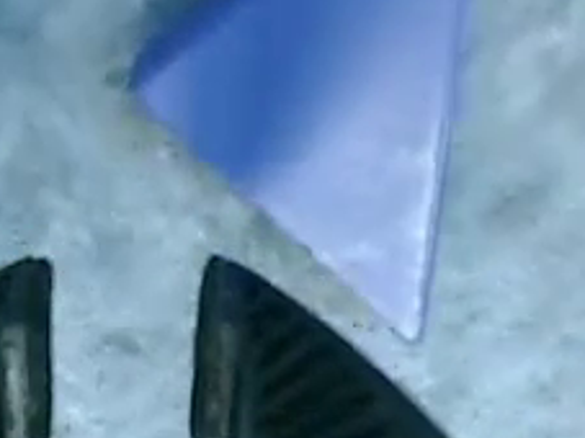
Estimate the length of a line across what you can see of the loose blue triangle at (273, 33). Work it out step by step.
Real size ~ 3.1 cm
Endpoints: (173, 18), (458, 61)
Size in pixels = sqrt((458 - 173)**2 + (61 - 18)**2) = 288 px
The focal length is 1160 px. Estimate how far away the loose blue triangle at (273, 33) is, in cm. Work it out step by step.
Depth = focal length * real size / size in pixels = 1160 * 3.1 / 288 = 12.5 cm
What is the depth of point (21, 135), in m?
0.138
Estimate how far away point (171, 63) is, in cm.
12.5
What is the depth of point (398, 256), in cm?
13.5
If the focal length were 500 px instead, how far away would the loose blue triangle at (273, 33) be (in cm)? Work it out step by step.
Depth = focal length * real size / size in pixels = 500 * 3.1 / 288 = 5.4 cm
